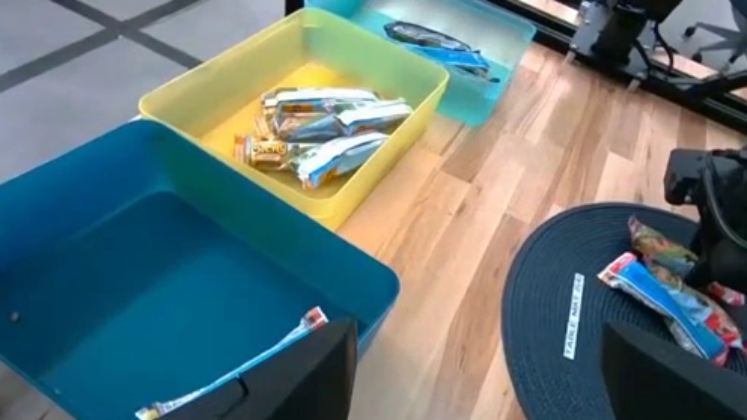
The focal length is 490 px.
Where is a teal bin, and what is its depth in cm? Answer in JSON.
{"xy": [145, 270], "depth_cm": 37.5}
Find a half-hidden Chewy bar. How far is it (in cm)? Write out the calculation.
Position in the image: (627, 276)
Edge pixels: (612, 263), (724, 356)
Span in the image = √((724 - 612)² + (356 - 263)²) = 146 px
Actual span ≈ 12.9 cm
Depth = focal length × actual span / span in the image = 490 × 12.9 / 146 = 43.3 cm
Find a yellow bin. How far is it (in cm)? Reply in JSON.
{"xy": [312, 51], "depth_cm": 57.7}
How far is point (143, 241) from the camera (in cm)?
38.9
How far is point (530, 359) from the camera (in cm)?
40.6
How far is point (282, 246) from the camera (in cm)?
39.3
